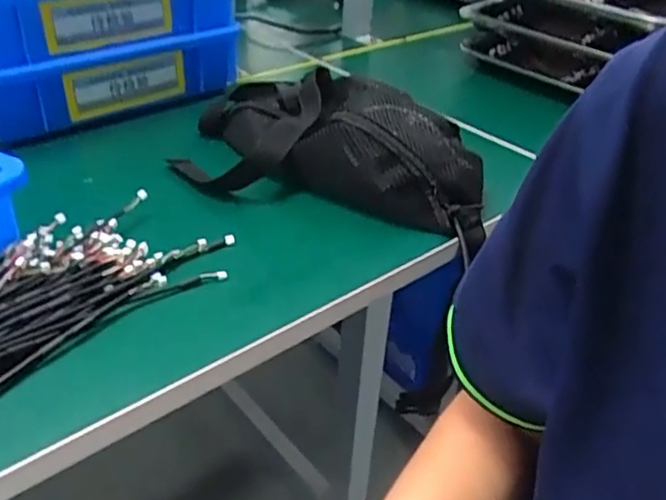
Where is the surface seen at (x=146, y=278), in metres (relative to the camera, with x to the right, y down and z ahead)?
(-0.128, 0.020, 0.437)

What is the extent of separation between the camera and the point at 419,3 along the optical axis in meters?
1.10

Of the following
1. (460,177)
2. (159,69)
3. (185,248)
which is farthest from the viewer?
(159,69)

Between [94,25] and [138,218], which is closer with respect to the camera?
[138,218]

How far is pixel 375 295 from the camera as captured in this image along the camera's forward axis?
463mm

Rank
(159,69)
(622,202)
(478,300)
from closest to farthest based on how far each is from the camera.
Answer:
(622,202) → (478,300) → (159,69)

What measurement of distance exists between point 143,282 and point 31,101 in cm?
29.8

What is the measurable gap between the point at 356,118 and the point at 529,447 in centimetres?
28.7

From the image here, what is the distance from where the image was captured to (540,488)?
332mm

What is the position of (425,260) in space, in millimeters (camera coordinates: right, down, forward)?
(71, 8, 488)

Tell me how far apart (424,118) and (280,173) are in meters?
0.13

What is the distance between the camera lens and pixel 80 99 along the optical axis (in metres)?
0.64

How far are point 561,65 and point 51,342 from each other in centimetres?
75.8

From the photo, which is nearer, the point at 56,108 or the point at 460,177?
the point at 460,177

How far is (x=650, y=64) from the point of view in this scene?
0.822 ft

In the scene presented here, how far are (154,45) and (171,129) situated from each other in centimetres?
8.7

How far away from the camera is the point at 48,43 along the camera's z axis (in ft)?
2.08

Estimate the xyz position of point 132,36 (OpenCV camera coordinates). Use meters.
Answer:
(-0.203, -0.216, 0.644)

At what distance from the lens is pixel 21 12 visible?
58.7 centimetres

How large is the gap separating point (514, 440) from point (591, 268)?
145mm

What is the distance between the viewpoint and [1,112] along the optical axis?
0.62 m

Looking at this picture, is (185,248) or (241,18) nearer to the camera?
(185,248)

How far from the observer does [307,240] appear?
489mm
